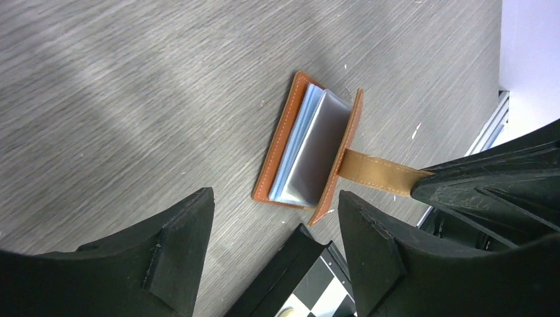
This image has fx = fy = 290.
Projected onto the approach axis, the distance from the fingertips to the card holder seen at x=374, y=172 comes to 33 millimetres.
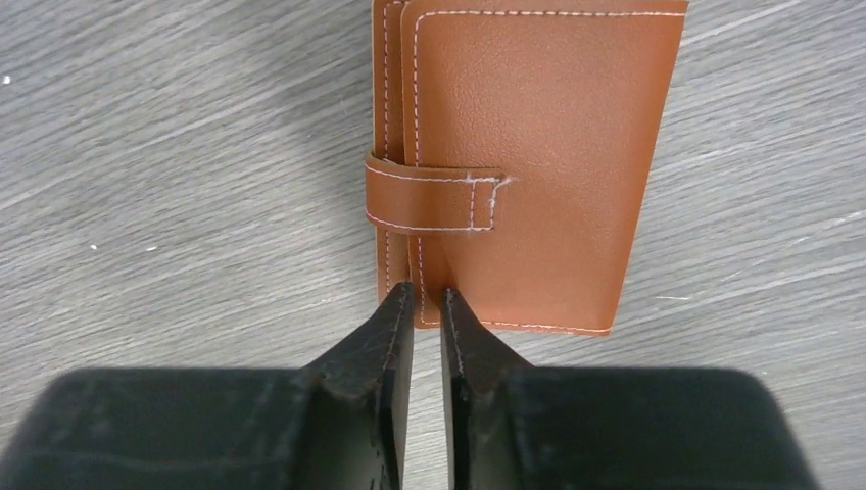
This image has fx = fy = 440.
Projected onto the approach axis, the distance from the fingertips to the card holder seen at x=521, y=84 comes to 24 millimetres.
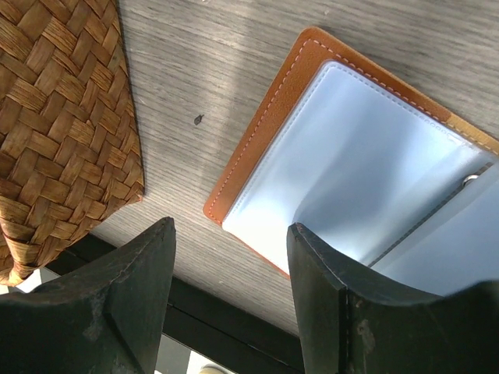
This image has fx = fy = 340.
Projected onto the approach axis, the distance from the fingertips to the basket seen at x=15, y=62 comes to 19 millimetres.
